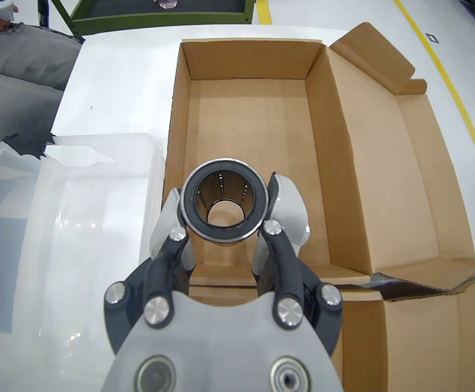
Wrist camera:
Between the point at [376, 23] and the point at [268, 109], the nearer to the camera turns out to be the point at [268, 109].
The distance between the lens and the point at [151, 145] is 17.4 centimetres.
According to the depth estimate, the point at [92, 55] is 33.3 centimetres from the camera.
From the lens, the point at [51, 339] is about 20.7 centimetres away.
